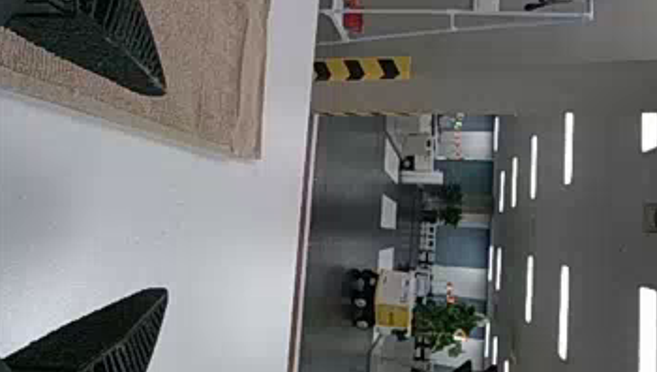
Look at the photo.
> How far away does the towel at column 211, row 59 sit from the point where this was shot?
Approx. 0.36 meters.
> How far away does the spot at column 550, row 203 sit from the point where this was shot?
Approx. 6.73 meters.
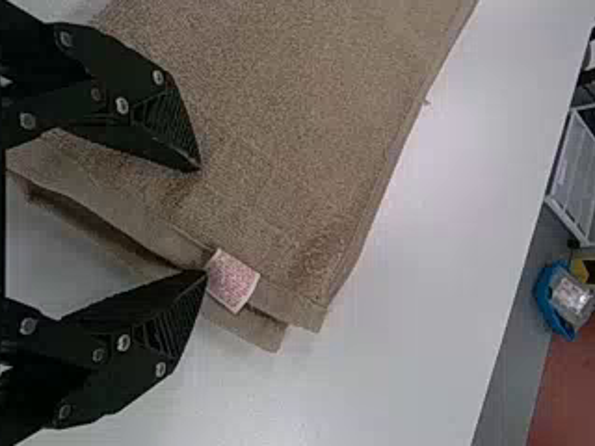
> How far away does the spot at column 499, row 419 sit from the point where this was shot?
Approx. 1.51 meters.
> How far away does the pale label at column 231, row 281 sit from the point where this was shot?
Approx. 0.20 meters.
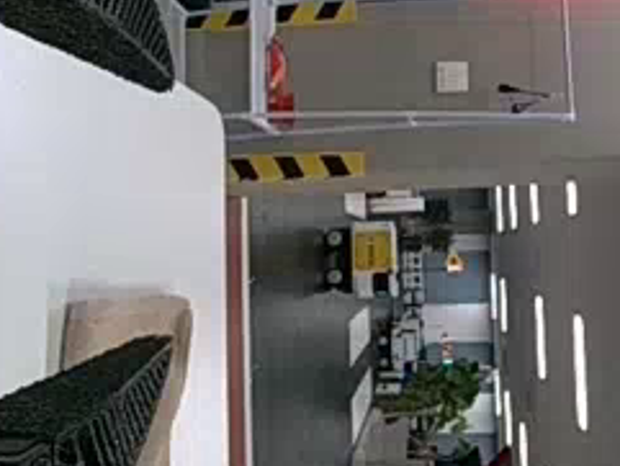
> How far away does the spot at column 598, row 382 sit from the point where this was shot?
Approx. 5.39 meters.
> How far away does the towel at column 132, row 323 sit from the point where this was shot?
Approx. 0.50 meters.
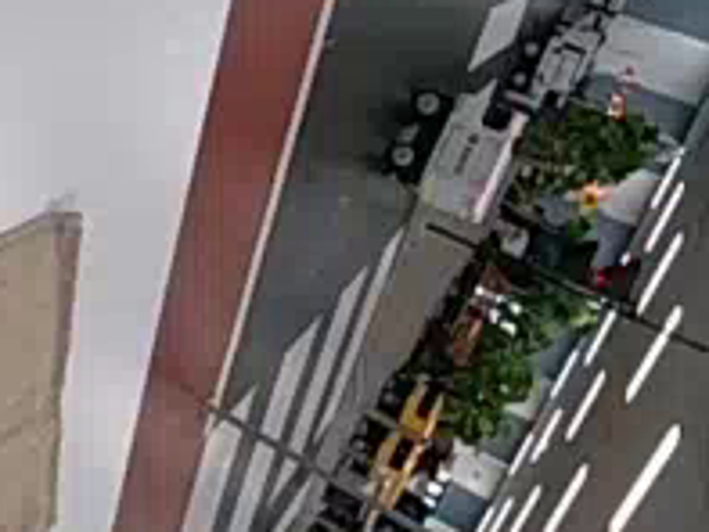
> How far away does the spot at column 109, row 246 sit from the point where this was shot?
Approx. 0.54 meters.
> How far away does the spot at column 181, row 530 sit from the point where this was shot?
Approx. 4.33 meters.
